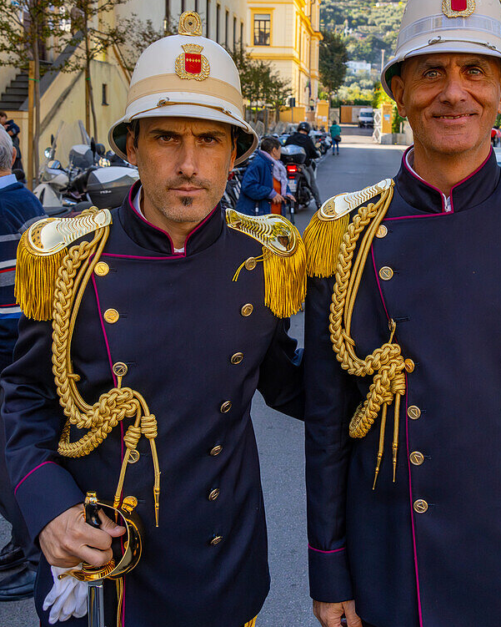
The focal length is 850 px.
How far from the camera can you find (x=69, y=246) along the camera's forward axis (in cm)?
206

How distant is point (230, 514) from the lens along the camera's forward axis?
6.77 feet

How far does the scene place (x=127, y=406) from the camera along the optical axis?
1.94 m

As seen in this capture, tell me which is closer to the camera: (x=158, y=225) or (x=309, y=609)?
(x=158, y=225)

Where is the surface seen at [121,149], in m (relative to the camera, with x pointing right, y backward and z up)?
(-0.35, -2.32, 0.44)

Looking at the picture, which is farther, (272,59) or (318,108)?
(318,108)

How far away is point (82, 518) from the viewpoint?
1879mm

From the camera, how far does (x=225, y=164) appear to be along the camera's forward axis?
2.09 meters

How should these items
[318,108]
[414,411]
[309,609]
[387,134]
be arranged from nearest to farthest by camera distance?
[414,411], [309,609], [387,134], [318,108]

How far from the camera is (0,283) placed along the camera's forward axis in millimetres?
3649

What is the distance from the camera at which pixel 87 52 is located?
1947 centimetres

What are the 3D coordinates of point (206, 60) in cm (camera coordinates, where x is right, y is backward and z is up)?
(-10, -204, 60)

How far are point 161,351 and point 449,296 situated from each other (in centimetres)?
68

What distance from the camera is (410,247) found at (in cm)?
199

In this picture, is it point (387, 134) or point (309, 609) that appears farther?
point (387, 134)

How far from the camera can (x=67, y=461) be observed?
2052 mm

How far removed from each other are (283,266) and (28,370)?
26.4 inches

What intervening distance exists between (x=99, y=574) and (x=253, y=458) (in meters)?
0.51

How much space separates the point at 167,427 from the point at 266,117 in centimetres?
4144

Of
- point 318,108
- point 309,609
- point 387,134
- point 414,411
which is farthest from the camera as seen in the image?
point 318,108

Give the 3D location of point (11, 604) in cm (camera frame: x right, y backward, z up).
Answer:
(-111, -397, -135)

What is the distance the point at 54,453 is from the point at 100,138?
24.4 meters

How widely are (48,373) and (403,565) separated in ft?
3.16
